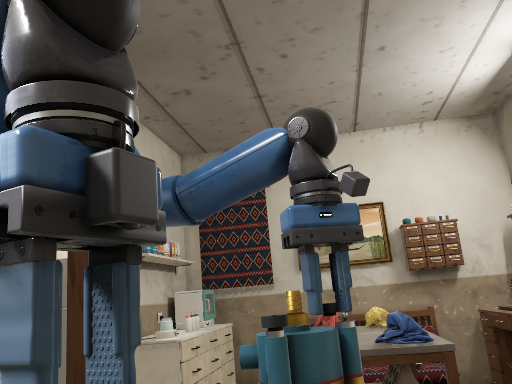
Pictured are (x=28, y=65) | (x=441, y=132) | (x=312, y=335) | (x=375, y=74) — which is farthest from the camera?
(x=441, y=132)

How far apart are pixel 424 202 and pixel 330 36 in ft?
7.236

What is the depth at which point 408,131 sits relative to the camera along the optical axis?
4571 mm

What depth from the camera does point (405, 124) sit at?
4.591m

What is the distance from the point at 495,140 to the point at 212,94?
2.833 m

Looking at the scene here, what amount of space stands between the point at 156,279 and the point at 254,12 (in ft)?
7.817

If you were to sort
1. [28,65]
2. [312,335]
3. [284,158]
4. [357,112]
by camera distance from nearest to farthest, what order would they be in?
[28,65] < [312,335] < [284,158] < [357,112]

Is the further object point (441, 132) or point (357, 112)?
point (441, 132)

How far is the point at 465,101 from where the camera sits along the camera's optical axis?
4.133 meters

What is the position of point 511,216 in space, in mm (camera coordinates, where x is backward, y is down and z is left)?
(-3993, 218, -2271)

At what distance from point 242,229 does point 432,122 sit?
87.29 inches

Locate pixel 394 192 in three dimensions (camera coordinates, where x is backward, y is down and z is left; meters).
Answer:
(-4.467, 0.005, -1.378)

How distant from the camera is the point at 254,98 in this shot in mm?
3688

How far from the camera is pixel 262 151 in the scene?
603 millimetres

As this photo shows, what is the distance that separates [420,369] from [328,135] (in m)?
3.493

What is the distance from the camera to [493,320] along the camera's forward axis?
3683mm

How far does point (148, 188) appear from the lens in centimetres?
23.0

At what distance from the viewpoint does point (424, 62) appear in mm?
3334

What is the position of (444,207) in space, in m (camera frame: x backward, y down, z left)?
(-4.352, 0.150, -1.827)

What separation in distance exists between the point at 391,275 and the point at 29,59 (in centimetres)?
440.5

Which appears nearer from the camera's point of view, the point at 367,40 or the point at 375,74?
the point at 367,40

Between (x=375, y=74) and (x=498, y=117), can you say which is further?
(x=498, y=117)

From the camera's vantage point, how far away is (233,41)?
2.847 meters
